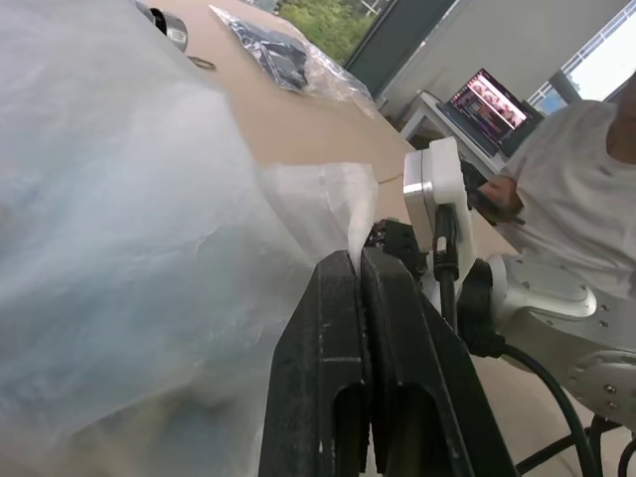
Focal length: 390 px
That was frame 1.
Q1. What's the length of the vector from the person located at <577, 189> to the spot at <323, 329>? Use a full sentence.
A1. The Euclidean distance from the person located at <577, 189> to the spot at <323, 329> measures 40.0 inches.

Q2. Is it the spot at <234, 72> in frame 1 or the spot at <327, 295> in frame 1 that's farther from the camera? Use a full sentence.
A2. Measured from the camera, the farther of the spot at <234, 72> in frame 1 and the spot at <327, 295> in frame 1 is the spot at <234, 72> in frame 1.

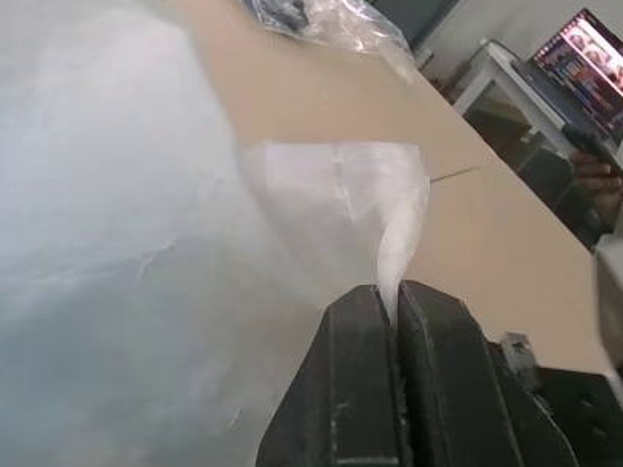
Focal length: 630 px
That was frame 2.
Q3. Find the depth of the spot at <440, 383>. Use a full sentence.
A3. The spot at <440, 383> has a depth from the camera of 2.7 inches.

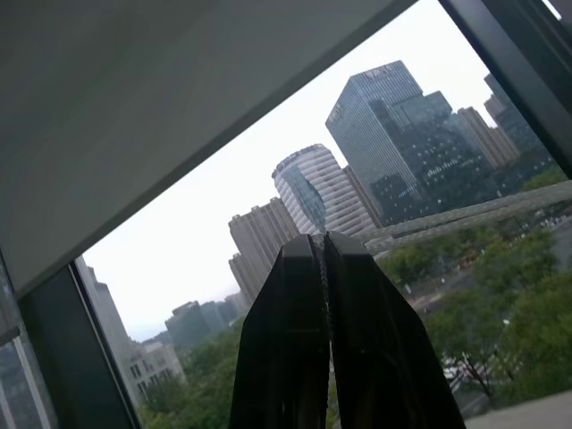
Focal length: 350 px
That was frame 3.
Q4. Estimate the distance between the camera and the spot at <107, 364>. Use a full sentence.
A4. The distance between the lens and the spot at <107, 364> is 37.9 inches.

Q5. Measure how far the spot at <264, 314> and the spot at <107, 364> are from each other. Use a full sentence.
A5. Between the spot at <264, 314> and the spot at <107, 364>, the distance is 42.9 inches.

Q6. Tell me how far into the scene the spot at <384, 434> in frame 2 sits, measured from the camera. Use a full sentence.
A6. In camera coordinates, the spot at <384, 434> in frame 2 has a depth of 2.5 inches.

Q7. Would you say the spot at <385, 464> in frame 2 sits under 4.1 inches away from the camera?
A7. Yes.

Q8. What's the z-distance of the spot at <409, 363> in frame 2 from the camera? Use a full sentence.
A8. The distance between the lens and the spot at <409, 363> in frame 2 is 2.9 inches.

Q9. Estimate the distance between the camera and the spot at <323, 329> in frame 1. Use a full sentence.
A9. Seen from the camera, the spot at <323, 329> in frame 1 lies at a depth of 2.6 inches.

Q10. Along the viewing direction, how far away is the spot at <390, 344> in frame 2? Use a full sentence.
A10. The spot at <390, 344> in frame 2 appears at a camera distance of 3.0 inches.

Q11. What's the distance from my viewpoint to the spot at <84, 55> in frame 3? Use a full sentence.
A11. The camera sees the spot at <84, 55> in frame 3 at a depth of 32.1 inches.

